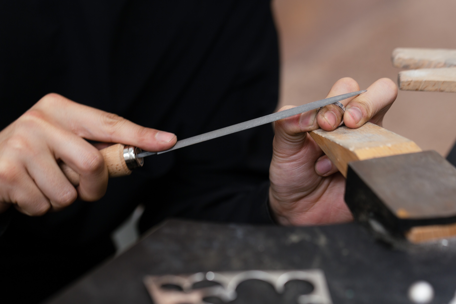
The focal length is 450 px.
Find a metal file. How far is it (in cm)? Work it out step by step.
Pixel: (252, 122)
Endpoints: (137, 157), (364, 89)
Span in the image = √((364 − 137)² + (157 − 89)²) = 237 px
Physical span ≈ 15.2 cm
Depth = focal length × physical span ÷ span in the image = 450 × 15.2 ÷ 237 = 28.9 cm
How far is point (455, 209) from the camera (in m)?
0.213
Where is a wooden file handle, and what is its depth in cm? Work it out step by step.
Pixel: (111, 161)
Endpoints: (64, 173), (140, 151)
Span in the image = √((140 − 64)² + (173 − 151)²) = 79 px
Physical span ≈ 5.4 cm
Depth = focal length × physical span ÷ span in the image = 450 × 5.4 ÷ 79 = 30.8 cm
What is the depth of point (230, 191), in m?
0.453
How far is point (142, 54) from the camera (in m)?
0.436
